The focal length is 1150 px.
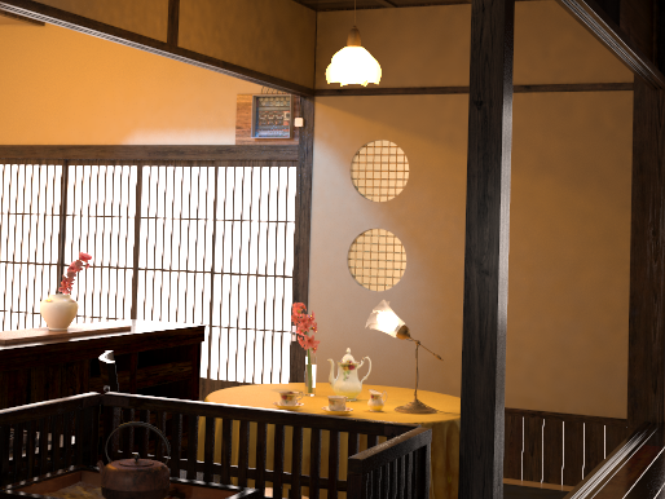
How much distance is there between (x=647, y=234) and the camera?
7002 mm

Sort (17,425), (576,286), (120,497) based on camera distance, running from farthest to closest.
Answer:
(576,286), (17,425), (120,497)

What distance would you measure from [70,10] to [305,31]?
267 centimetres

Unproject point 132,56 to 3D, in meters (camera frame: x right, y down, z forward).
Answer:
(-1.49, -1.44, 8.45)

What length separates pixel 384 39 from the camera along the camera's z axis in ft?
25.2

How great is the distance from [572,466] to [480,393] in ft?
13.2

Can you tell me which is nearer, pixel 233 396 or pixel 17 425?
pixel 17 425

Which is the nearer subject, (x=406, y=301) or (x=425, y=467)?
(x=425, y=467)

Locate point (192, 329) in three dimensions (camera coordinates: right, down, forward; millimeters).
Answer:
(-761, 429, 6240)

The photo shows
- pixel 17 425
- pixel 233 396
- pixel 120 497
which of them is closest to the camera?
pixel 120 497

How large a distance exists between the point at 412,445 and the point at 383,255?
6.25 metres

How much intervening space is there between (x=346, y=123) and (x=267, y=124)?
0.59m

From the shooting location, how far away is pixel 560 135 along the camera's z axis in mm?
7210

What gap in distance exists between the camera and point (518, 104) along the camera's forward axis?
24.0ft

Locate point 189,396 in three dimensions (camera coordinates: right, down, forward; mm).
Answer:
(-779, 796, 6289)

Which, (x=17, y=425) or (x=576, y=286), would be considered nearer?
(x=17, y=425)

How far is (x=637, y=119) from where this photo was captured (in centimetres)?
702

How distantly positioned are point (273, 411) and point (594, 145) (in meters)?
4.12

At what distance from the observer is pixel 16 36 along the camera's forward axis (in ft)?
29.1

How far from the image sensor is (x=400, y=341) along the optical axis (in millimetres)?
7627

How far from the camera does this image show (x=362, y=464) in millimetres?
2905

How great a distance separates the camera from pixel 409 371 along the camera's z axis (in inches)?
299

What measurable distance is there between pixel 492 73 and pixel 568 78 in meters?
3.97
